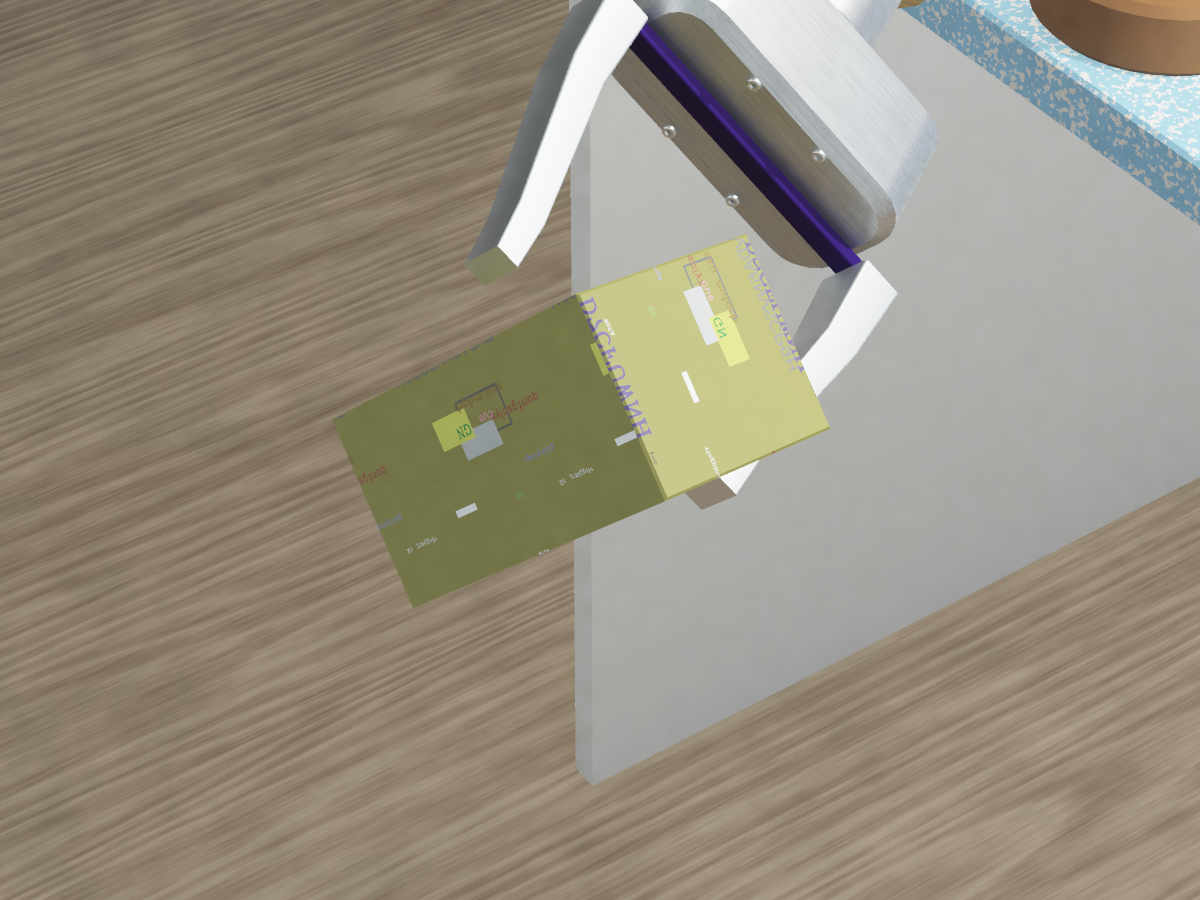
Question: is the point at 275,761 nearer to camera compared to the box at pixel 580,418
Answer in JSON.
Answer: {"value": false}

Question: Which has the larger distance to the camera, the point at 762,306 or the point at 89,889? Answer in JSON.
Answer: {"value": "point at 89,889"}

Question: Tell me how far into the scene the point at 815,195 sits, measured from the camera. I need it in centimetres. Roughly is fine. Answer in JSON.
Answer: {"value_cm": 104}

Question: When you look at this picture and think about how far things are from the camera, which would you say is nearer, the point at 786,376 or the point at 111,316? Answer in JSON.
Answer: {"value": "point at 786,376"}

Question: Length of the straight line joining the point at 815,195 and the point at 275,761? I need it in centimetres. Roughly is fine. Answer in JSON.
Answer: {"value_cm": 108}

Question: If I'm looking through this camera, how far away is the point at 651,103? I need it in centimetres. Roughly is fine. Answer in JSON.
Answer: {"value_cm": 104}

